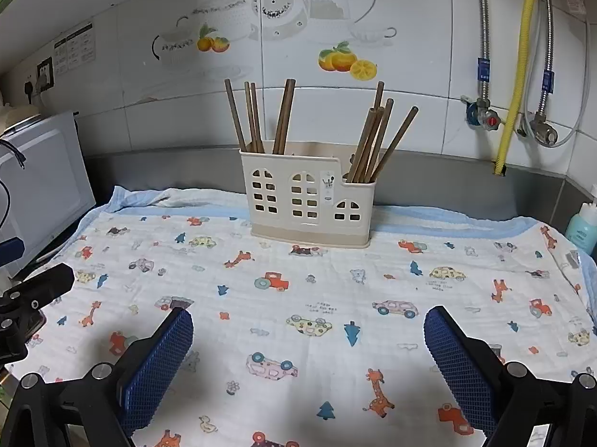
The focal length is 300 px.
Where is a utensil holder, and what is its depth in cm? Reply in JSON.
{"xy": [297, 193], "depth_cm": 41.5}
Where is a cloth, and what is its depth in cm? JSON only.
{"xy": [308, 404], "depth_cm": 23.8}
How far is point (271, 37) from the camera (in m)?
0.431
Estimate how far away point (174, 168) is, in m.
0.559
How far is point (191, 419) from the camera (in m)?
0.219
